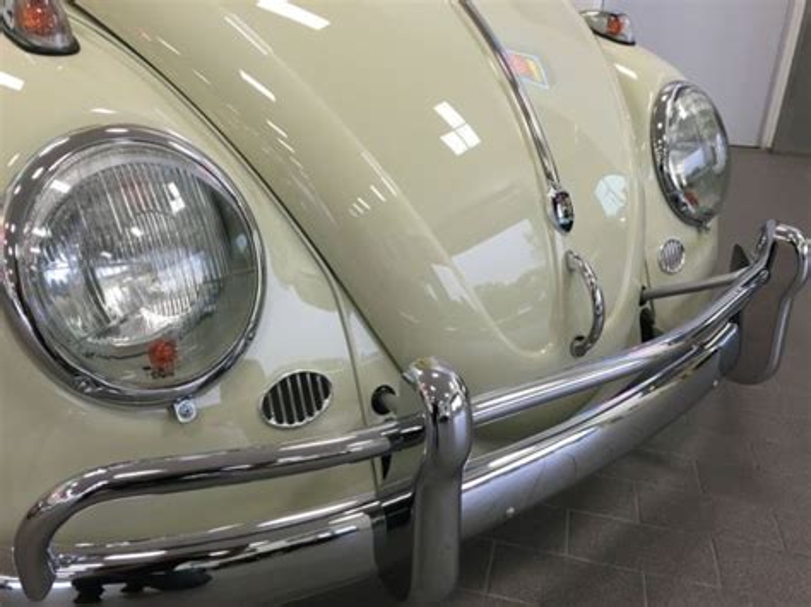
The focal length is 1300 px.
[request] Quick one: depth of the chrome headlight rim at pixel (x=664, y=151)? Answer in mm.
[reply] 1669 millimetres
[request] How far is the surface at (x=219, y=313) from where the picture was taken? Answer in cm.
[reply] 126.1 centimetres
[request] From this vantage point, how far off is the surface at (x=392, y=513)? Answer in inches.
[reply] 49.4 inches
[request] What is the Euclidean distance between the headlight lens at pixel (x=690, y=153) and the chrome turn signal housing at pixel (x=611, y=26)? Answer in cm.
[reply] 32.7 centimetres
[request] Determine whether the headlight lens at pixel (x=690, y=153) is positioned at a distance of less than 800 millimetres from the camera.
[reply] no
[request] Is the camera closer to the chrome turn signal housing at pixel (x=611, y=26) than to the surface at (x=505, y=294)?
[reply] no
